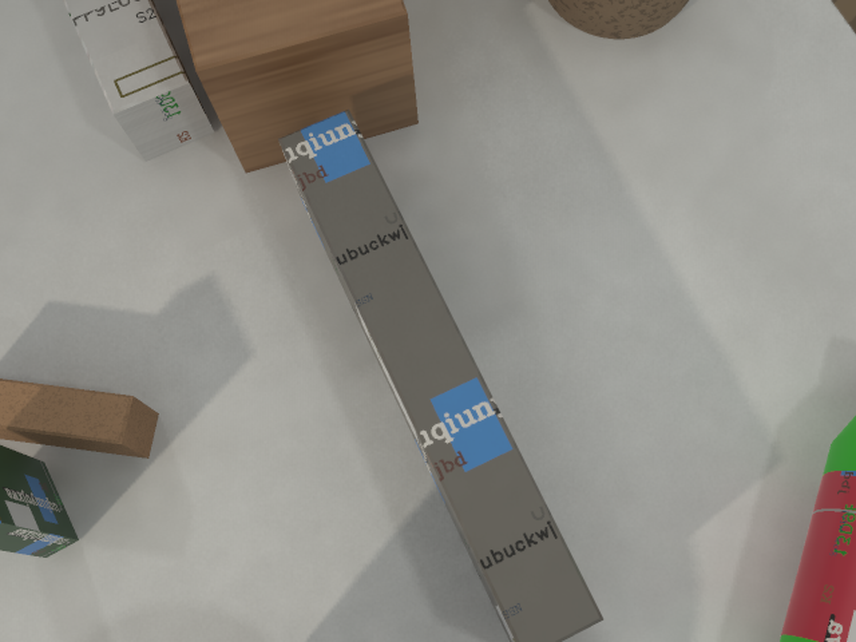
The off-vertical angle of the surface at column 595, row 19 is 8 degrees.
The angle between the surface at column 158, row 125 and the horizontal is 90 degrees.
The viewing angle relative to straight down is 17 degrees.
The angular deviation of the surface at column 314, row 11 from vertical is 90 degrees.
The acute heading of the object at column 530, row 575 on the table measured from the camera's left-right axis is 65 degrees.
